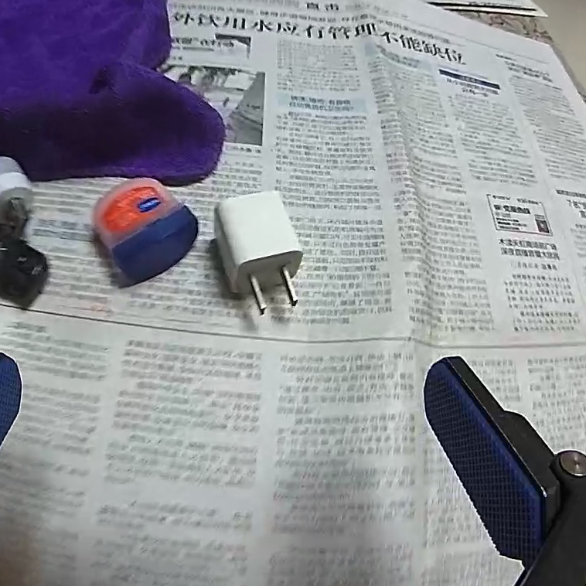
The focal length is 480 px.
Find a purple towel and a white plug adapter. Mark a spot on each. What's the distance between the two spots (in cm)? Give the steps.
Purple towel: at (27, 49), depth ≈ 26.4 cm
White plug adapter: at (259, 247), depth ≈ 17.1 cm
Difference in the image plane ≈ 17.7 cm
Depth difference = 26.4 - 17.1 = 9.3 cm
Distance = √(difference in the image plane² + depth difference²) = √(17.7² + 9.3²) = 20.0 cm
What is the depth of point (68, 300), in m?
0.181
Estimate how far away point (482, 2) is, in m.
0.343
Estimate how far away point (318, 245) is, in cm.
20.1
